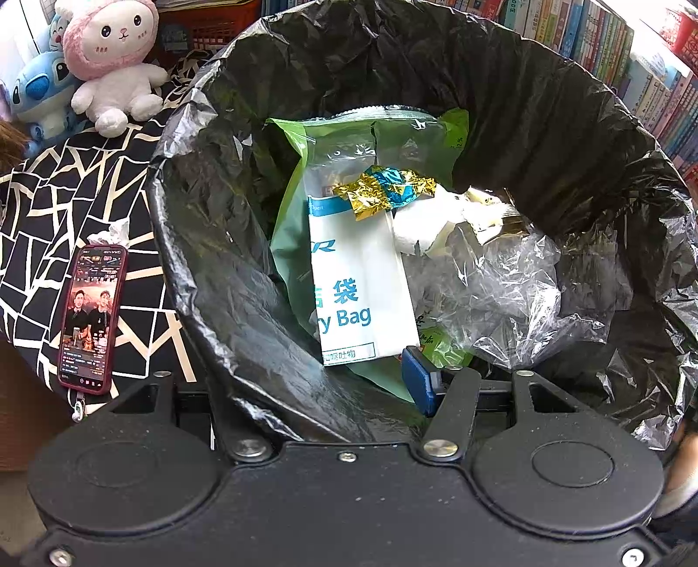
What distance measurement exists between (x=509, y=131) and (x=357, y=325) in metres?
0.188

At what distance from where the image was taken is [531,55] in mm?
167

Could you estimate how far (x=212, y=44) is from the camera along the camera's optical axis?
430 millimetres

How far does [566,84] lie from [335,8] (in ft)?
0.546

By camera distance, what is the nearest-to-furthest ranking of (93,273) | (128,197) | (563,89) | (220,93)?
(220,93) → (563,89) → (93,273) → (128,197)

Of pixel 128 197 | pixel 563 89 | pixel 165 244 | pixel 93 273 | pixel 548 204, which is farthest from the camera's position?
pixel 128 197

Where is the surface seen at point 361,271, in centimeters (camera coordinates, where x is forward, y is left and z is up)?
(21.5, -1.2, 0.4)

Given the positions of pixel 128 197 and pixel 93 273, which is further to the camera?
pixel 128 197

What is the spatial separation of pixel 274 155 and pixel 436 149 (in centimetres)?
12.8

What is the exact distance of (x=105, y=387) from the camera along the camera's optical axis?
24.6cm

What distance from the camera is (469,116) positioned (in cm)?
23.1

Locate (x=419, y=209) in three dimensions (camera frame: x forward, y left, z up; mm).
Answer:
(209, -49, 45)

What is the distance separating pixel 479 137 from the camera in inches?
9.26

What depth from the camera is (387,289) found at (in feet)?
0.690

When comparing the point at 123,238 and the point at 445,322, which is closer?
the point at 445,322

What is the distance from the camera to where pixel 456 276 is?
20.4 centimetres

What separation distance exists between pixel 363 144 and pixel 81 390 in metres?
0.349

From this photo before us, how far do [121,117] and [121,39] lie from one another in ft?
0.404

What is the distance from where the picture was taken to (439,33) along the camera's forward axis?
0.610ft

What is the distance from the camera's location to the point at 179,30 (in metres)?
0.404

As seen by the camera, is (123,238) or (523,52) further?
(123,238)

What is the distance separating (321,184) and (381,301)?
0.089m

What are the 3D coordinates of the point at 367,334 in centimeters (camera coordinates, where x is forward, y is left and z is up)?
(20.3, -1.5, -3.6)
